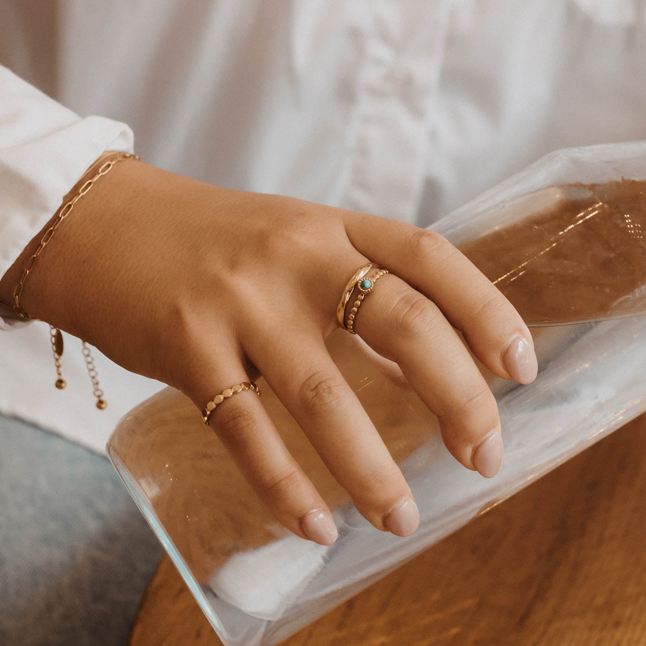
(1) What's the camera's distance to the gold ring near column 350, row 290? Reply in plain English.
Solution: Roughly 24.2 cm.
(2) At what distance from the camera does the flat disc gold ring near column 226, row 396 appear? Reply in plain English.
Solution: The flat disc gold ring near column 226, row 396 sits about 24.2 cm away.
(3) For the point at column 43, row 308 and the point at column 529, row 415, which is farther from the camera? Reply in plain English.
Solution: Probably the point at column 43, row 308.
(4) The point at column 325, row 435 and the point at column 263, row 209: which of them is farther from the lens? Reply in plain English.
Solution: The point at column 263, row 209 is deeper.
